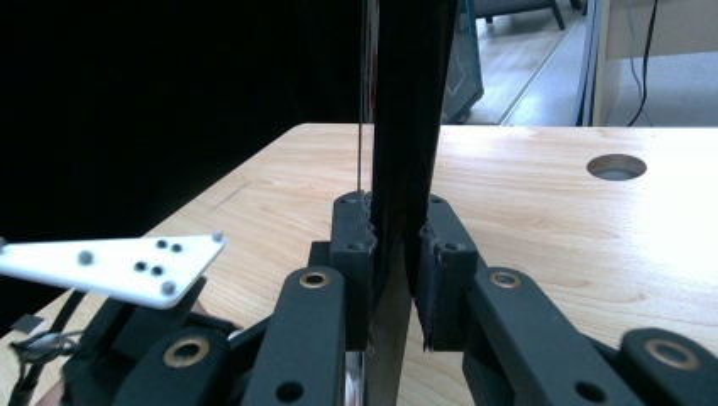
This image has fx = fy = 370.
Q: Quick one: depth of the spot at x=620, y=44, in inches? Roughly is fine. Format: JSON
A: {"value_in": 51}
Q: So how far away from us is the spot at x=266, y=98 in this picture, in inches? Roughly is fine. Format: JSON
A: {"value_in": 55}
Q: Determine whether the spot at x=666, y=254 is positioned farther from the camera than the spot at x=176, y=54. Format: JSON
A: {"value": false}
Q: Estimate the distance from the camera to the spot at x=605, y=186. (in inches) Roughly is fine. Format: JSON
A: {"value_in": 14}
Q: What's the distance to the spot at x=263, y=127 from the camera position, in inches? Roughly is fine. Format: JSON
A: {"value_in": 55}
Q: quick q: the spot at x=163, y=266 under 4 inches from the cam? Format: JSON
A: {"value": false}
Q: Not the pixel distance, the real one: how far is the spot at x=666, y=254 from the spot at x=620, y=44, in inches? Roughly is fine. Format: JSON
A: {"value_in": 54}
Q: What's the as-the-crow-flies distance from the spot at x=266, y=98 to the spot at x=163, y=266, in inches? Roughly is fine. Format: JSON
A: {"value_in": 53}
